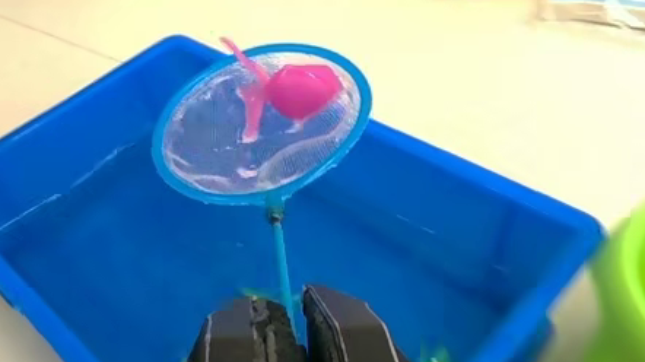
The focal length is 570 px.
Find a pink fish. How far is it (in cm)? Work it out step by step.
Pixel: (299, 89)
Endpoints: (240, 88), (331, 69)
Size in the image = sqrt((331 - 240)**2 + (88 - 69)**2) = 93 px
Real size ~ 3.0 cm
Distance = focal length * real size / size in the image = 570 * 3.0 / 93 = 18.4 cm
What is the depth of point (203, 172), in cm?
19.0
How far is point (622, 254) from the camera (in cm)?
19.2
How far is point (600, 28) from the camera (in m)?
0.416
